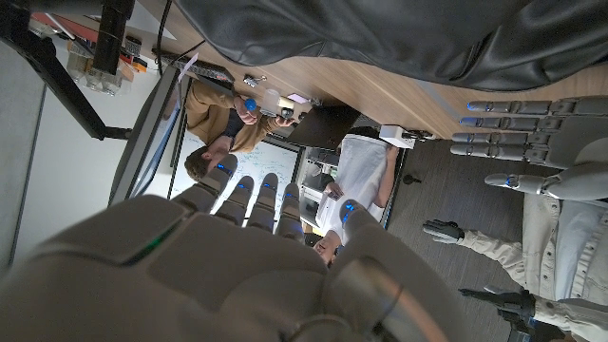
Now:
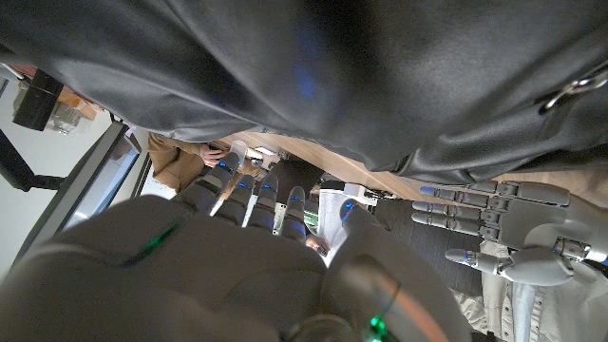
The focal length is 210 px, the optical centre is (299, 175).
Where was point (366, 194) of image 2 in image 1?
[403, 135]
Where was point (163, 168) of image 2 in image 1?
[196, 125]
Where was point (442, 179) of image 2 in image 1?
[511, 82]
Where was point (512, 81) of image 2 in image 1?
out of view
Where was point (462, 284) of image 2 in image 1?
[497, 230]
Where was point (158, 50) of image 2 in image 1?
out of view
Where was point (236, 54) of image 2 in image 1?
out of view
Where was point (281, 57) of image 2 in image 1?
out of view
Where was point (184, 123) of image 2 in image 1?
[254, 40]
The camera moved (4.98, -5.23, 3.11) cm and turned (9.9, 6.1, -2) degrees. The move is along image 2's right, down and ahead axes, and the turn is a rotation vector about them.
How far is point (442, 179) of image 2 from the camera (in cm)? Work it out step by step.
Match in image 1: (511, 82)
Lens distortion: small, but non-square pixels can throw off triangulation
Depth by eye: about 26.1 cm
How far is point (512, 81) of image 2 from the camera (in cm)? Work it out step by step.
Match in image 1: out of view, so can't triangulate
Depth by eye: about 9.2 cm
